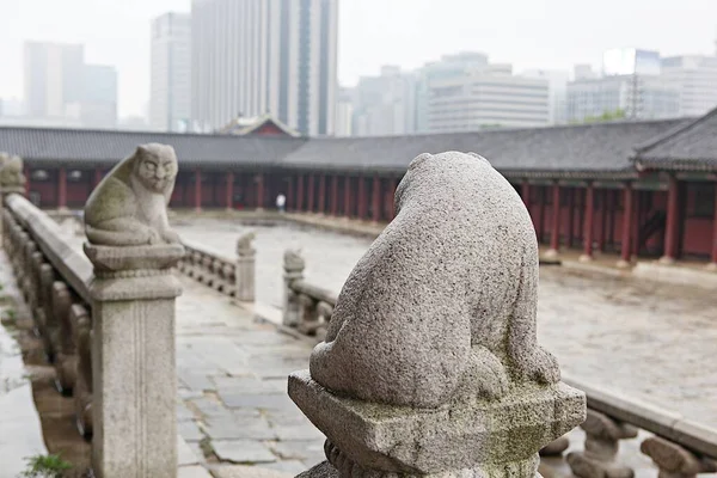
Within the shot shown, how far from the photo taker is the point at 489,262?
7.04 ft

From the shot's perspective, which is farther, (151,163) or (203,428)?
(203,428)

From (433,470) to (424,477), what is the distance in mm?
29

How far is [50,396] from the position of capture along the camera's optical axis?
6.64 meters

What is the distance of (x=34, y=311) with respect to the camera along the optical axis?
948 centimetres

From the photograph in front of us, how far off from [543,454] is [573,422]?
13.9 ft

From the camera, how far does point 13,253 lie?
14133mm

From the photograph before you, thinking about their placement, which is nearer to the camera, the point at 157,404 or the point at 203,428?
the point at 157,404

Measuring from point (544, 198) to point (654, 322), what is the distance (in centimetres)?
1370

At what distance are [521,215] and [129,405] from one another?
2978mm

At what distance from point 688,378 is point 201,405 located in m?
7.19

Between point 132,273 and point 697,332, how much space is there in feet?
42.9

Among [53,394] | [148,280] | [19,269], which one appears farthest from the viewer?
[19,269]

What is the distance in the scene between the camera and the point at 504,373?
2.20m

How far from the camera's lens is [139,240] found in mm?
4609

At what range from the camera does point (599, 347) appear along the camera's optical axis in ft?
45.2

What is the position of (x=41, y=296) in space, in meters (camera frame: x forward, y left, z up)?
(8.61, 3.20, -0.59)

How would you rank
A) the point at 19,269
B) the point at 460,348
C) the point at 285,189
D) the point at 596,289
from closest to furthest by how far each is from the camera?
the point at 460,348, the point at 19,269, the point at 596,289, the point at 285,189

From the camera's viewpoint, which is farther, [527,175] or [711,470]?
[527,175]

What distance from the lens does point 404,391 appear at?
6.64ft

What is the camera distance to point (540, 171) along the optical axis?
27.6 metres

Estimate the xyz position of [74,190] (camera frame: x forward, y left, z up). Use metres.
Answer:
(41.12, 13.69, 2.33)

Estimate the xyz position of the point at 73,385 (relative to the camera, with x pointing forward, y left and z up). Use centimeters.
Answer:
(655, 219, -112)
